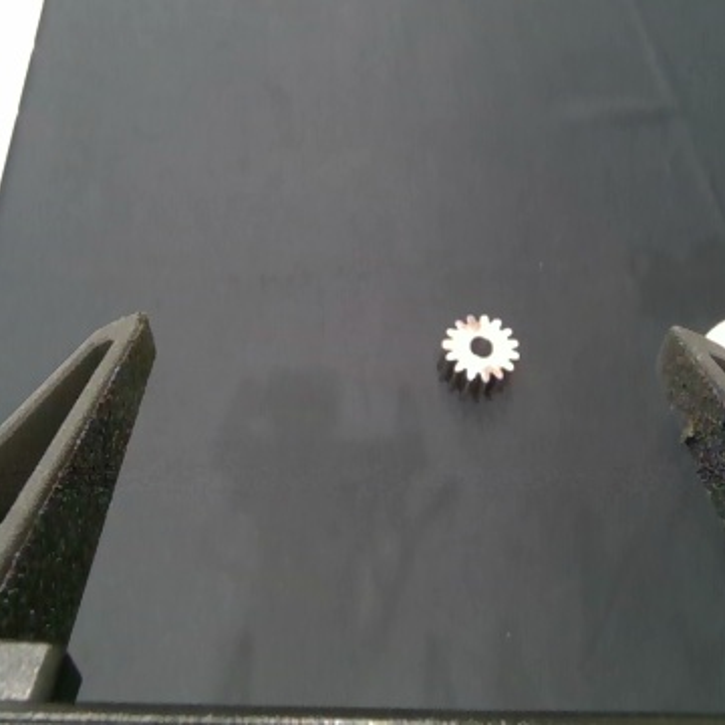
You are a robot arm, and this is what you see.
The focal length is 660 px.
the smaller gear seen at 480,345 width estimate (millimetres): 50
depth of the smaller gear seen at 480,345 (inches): 17.4
